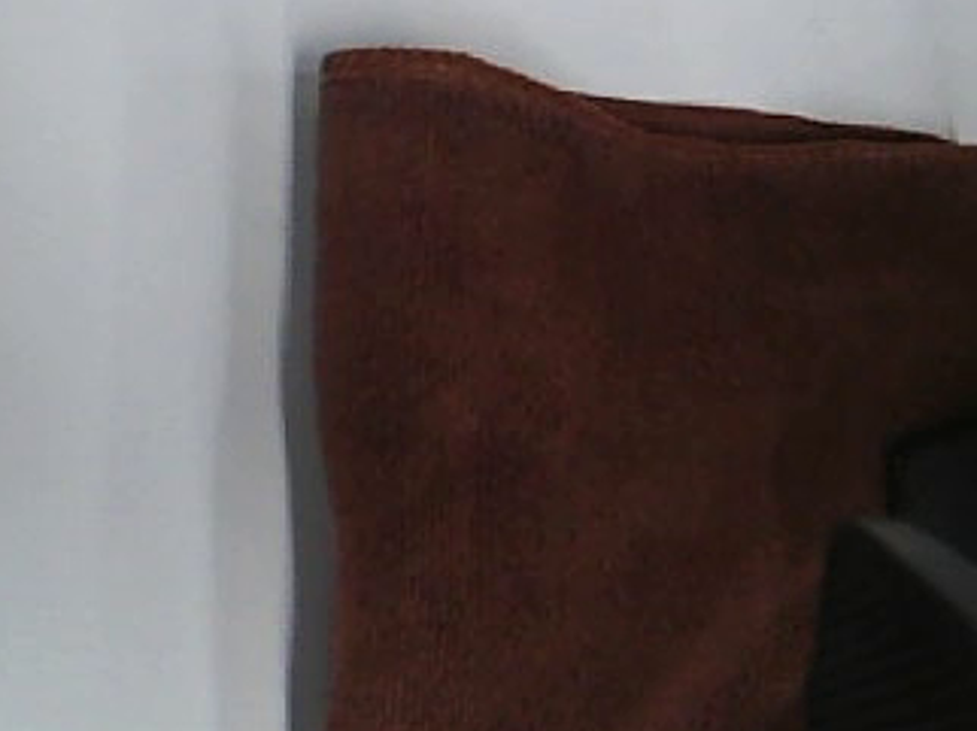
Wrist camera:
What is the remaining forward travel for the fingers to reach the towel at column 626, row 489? 13.0 cm
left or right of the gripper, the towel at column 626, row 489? right
